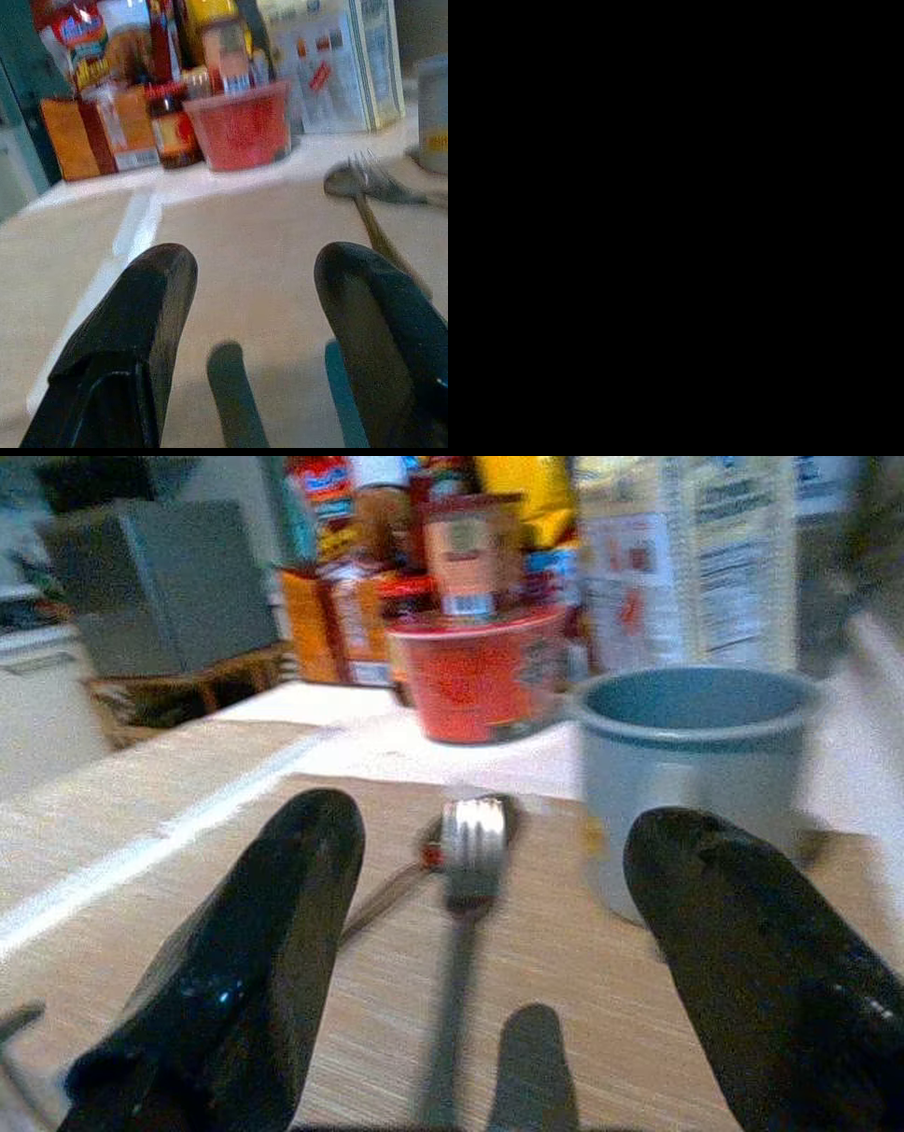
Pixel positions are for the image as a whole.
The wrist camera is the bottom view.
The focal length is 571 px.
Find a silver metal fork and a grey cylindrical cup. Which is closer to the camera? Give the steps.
Silver metal fork: pixel (462, 880), depth ≈ 24.0 cm
Grey cylindrical cup: pixel (692, 780), depth ≈ 16.5 cm
Depths: 16.5 < 24.0
Closer: grey cylindrical cup
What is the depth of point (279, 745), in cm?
45.0
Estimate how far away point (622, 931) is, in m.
0.204
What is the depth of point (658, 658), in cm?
36.9
